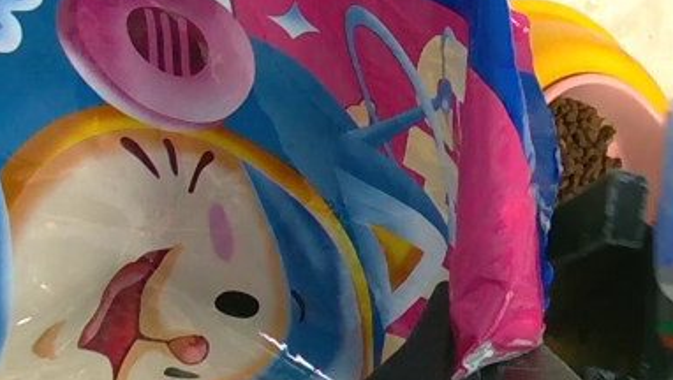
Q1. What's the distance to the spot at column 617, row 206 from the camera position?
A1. approximately 183 millimeters

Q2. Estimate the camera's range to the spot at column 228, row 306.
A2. approximately 180 millimeters

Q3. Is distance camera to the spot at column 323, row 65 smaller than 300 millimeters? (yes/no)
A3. yes

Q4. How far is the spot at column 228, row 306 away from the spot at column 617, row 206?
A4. approximately 97 millimeters

